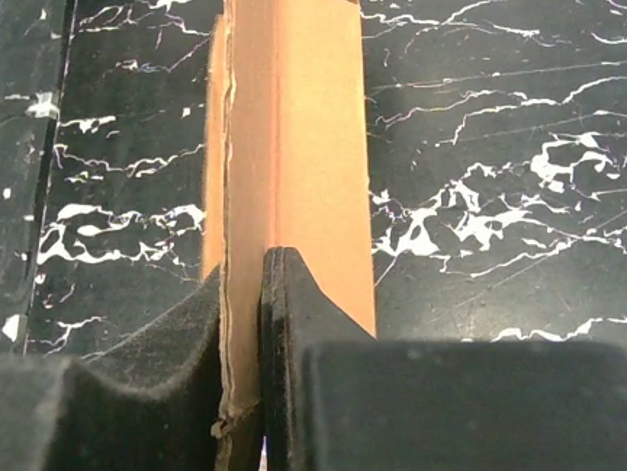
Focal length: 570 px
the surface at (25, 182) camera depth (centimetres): 38
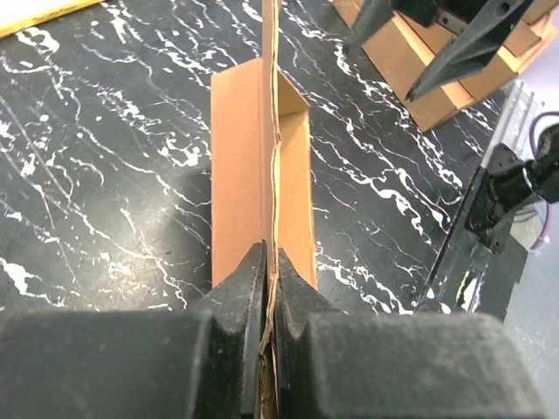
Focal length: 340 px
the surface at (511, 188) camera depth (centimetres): 49
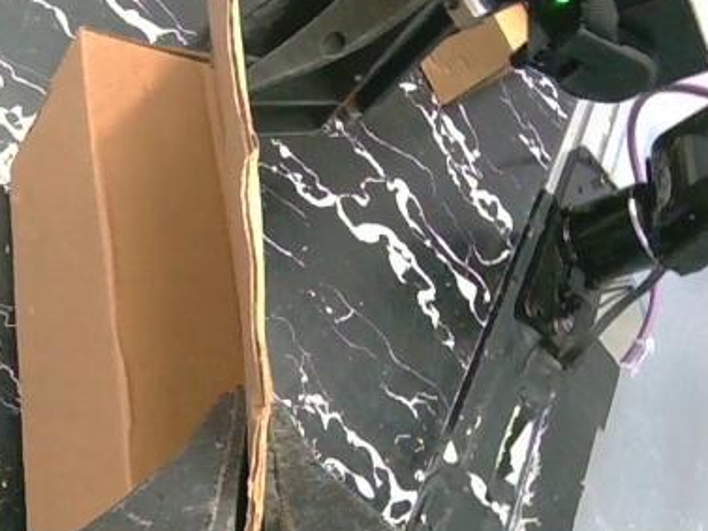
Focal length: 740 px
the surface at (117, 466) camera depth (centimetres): 19
